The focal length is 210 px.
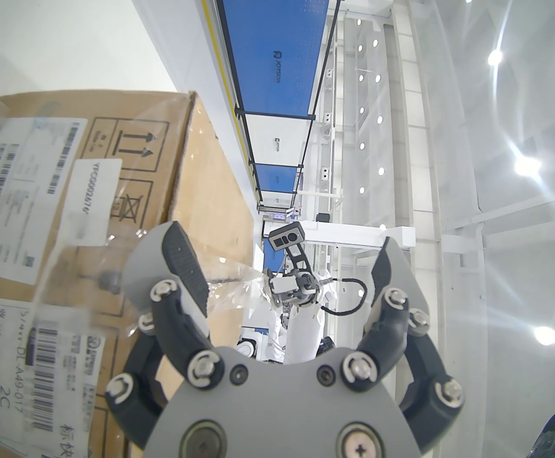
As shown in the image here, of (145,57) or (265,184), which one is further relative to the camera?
(265,184)

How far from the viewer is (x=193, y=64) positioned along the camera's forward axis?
5.368ft

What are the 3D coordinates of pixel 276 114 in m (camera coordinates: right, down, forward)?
(-0.104, -1.636, 2.934)

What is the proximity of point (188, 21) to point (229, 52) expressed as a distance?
2.529ft

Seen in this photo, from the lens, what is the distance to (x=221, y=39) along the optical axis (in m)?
2.010

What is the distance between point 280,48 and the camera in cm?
204.1

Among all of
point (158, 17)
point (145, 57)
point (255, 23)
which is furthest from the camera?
point (255, 23)

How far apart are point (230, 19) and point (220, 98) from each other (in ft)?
2.352

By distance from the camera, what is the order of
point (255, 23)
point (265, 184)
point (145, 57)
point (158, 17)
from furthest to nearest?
point (265, 184) > point (255, 23) > point (158, 17) > point (145, 57)

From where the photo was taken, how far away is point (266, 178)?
497.5cm

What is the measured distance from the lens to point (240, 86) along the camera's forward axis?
8.292 ft

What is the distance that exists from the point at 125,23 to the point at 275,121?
3.143m

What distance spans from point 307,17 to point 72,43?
2.348 meters

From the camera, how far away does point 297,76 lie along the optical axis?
2336 mm

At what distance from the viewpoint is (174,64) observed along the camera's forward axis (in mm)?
1387

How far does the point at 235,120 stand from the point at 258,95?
0.510m

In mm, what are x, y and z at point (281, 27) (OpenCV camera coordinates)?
(-25, -1878, 1838)

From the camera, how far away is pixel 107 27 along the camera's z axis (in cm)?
21.4

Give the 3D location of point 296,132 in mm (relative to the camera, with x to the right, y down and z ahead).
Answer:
(209, -1533, 3285)

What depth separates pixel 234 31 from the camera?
6.239 ft

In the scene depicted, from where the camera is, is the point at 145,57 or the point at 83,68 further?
the point at 145,57

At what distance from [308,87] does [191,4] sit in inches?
56.90
